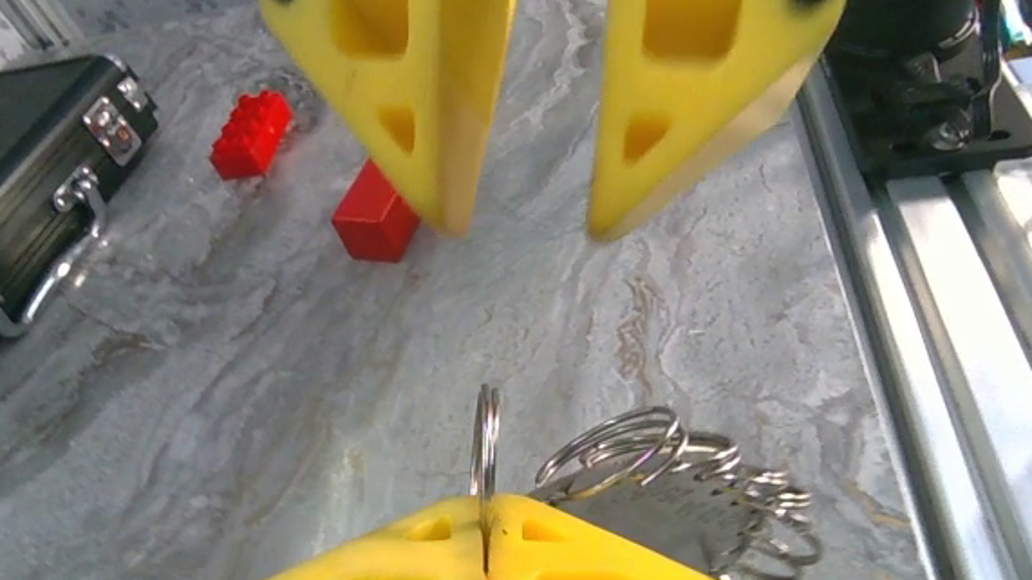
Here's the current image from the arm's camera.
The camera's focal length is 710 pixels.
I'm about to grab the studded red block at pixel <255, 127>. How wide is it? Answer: 4 centimetres or so.
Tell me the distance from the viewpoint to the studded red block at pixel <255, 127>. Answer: Depth: 45 centimetres.
